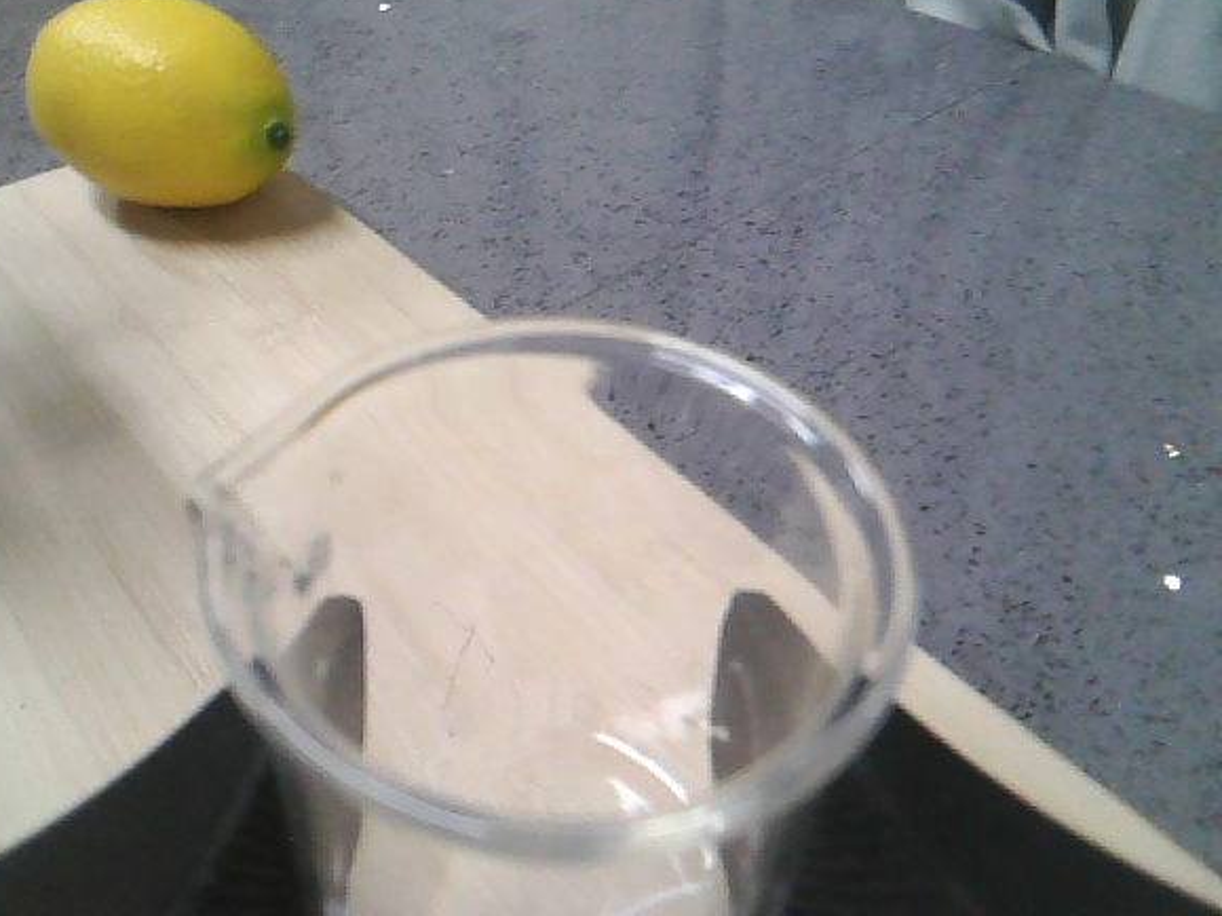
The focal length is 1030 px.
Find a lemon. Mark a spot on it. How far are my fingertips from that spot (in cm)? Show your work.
Where the fingertips would meet: pixel (560, 667), depth: about 11.7 cm
Lemon: pixel (155, 91), depth: about 29.1 cm
Forward = object depth - fingertip depth = 29.1 - 11.7 = 17.4 cm
Right of the fingertips: about -11.2 cm
Down from the fingertips: about -11.4 cm
Straight-line distance = sqrt(forward^2 + right^2 + down^2) = sqrt(17.4^2 + (-11.2)^2 + (-11.4)^2) = 23.6 cm
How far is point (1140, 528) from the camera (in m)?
0.257
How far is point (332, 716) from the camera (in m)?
0.104
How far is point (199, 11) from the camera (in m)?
0.307
